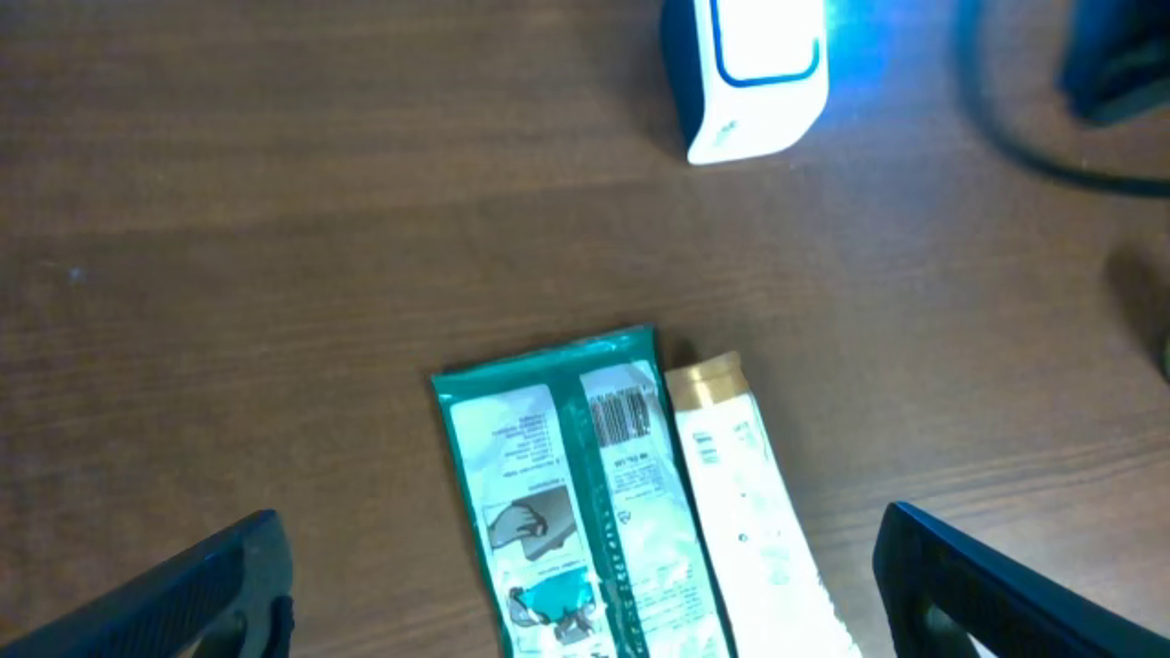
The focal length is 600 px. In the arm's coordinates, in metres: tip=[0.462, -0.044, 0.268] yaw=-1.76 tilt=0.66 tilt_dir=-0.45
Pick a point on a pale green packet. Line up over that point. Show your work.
Pale green packet: pixel (558, 426)
Where the gripper would land: (496, 465)
Gap right in the picture ≈ 0.036 m
Gap up in the picture ≈ 0.023 m
Picture right, in the arm's axes = (cos(yaw), sin(yaw)) = (cos(-1.76), sin(-1.76)) = (-0.188, -0.982)
Picture up, in the arm's axes = (-sin(yaw), cos(yaw)) = (0.982, -0.188)
Move = gap right × picture right + gap up × picture up = 0.036 × (-0.188, -0.982) + 0.023 × (0.982, -0.188) = (0.016, -0.040) m
Target = tip + move = (0.462, -0.044) + (0.016, -0.040) = (0.478, -0.084) m
Distance to move = √(0.016² + (-0.040)²) = 0.043 m
Lined up to begin with (within 0.02 m)? 0.043 ≥ 0.02, so no
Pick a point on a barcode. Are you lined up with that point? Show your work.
Barcode: pixel (618, 410)
Where the gripper would land: (496, 465)
Gap right in the picture ≈ 0.074 m
Gap up in the picture ≈ 0.035 m
Picture right, in the arm's axes = (cos(yaw), sin(yaw)) = (cos(-1.76), sin(-1.76)) = (-0.188, -0.982)
Picture up, in the arm's axes = (-sin(yaw), cos(yaw)) = (0.982, -0.188)
Move = gap right × picture right + gap up × picture up = 0.074 × (-0.188, -0.982) + 0.035 × (0.982, -0.188) = (0.020, -0.079) m
Target = tip + move = (0.462, -0.044) + (0.020, -0.079) = (0.482, -0.123) m
Distance to move = √(0.020² + (-0.079)²) = 0.081 m
Lined up (within 0.02 m)? 0.081 ≥ 0.02, so no
